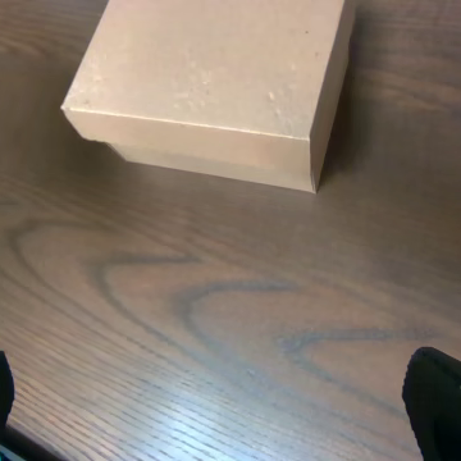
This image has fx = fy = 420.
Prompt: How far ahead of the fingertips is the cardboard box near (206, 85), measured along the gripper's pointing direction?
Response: About 23.7 cm.

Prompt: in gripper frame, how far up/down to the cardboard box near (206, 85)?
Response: Up: 4.2 cm.

